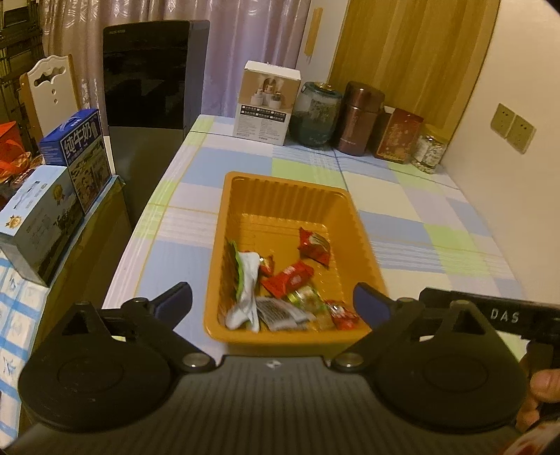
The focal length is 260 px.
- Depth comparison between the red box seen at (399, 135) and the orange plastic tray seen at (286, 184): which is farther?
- The red box.
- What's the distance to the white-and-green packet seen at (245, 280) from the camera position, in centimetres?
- About 30.7 centimetres.
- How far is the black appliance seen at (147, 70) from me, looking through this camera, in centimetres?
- About 65.4 centimetres.
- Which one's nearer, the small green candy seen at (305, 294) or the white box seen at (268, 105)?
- The small green candy.
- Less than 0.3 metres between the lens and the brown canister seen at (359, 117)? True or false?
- False.
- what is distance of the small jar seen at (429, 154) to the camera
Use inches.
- About 27.3 inches.
